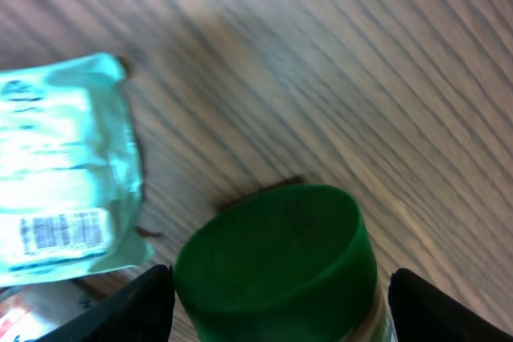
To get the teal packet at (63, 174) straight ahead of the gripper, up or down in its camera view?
up
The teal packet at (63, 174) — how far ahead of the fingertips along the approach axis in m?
0.018
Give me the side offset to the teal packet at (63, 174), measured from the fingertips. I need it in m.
left 0.073
